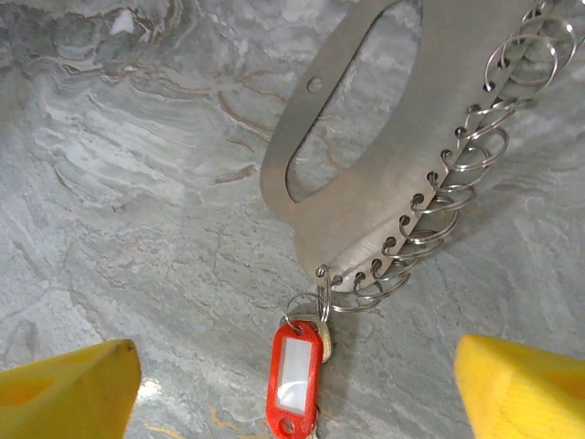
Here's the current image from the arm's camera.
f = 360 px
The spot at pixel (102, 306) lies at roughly 203 millimetres from the camera.
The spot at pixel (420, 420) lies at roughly 131 millimetres from the camera.
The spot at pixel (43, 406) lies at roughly 62 millimetres from the camera.
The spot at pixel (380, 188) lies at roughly 149 millimetres from the camera.
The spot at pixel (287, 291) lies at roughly 160 millimetres from the camera.
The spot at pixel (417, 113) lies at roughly 148 millimetres from the camera.
